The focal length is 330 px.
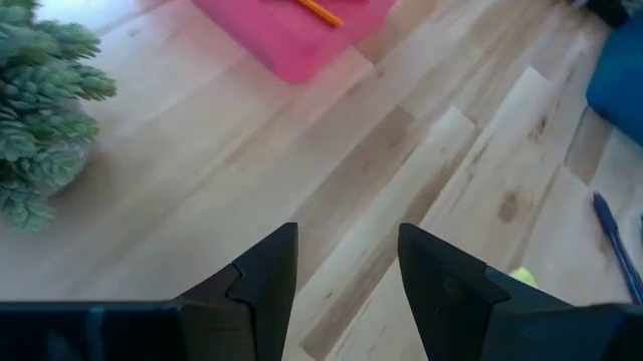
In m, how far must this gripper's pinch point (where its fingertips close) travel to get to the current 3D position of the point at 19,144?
0.16

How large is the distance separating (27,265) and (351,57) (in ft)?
1.04

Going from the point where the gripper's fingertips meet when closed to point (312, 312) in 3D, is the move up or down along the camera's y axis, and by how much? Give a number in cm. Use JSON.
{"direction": "down", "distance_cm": 7.7}

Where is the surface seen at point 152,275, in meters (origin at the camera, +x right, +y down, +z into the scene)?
(-0.119, 0.064, 0.224)

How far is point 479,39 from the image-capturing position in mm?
404

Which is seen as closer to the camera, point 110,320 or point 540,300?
point 110,320

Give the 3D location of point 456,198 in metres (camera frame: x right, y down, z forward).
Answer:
(0.127, 0.014, 0.312)

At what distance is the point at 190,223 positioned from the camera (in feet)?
0.79

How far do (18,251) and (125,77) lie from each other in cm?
14.9

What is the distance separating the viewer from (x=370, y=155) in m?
0.30

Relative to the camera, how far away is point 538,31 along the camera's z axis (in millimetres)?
442

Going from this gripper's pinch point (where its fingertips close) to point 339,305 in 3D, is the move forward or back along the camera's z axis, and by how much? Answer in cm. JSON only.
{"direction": "forward", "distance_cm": 13.9}

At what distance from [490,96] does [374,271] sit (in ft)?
0.83

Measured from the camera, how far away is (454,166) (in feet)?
1.06

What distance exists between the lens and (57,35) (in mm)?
163

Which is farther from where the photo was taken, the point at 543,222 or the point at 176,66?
the point at 543,222

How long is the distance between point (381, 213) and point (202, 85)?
0.632 ft

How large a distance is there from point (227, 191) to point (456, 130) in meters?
0.24

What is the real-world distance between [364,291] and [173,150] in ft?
0.62

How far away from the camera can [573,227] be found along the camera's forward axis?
336 millimetres

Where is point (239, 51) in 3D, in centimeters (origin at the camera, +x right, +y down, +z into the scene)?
(-8.0, -12.5, 30.7)

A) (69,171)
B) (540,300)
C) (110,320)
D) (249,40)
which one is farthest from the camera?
(249,40)

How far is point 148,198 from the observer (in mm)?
241

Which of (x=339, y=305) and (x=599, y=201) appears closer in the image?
(x=339, y=305)

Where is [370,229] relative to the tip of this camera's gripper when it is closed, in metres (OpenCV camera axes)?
(0.029, 0.020, 0.168)

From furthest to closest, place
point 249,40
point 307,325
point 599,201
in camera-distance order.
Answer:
point 599,201 > point 249,40 > point 307,325

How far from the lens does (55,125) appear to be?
0.16 m
